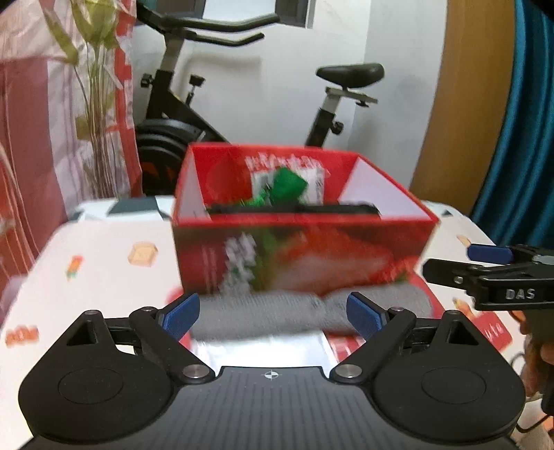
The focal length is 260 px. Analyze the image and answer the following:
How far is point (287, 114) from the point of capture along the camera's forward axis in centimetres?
107.8

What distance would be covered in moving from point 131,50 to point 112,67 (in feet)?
0.433

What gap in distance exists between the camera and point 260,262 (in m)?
0.248

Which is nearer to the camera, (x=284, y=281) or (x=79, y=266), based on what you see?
(x=284, y=281)

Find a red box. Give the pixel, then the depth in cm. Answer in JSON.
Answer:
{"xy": [301, 219], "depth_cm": 23.2}

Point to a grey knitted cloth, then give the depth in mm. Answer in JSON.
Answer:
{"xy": [263, 322], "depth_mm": 242}

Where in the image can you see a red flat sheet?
(430,293)

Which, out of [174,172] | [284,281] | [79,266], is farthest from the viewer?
[174,172]

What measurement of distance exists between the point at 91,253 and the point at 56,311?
0.391ft

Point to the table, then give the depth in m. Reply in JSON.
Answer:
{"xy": [104, 249], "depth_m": 0.345}

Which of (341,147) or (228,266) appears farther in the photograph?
(341,147)

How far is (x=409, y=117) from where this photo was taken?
2.378ft

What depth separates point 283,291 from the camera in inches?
11.00

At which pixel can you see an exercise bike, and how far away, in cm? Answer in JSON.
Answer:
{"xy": [180, 114], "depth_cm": 76.8}

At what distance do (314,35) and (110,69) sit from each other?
33.95 inches

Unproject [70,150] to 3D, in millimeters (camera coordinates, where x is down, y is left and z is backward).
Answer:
(-162, 390, -368)

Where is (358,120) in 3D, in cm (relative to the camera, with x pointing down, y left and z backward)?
(-53.0, -40.5, -108.3)

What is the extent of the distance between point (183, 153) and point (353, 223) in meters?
0.745

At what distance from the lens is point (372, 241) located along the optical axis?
0.263 m

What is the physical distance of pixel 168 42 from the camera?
24.08 inches

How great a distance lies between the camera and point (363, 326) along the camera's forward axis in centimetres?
11.1

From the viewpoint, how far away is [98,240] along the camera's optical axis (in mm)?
359
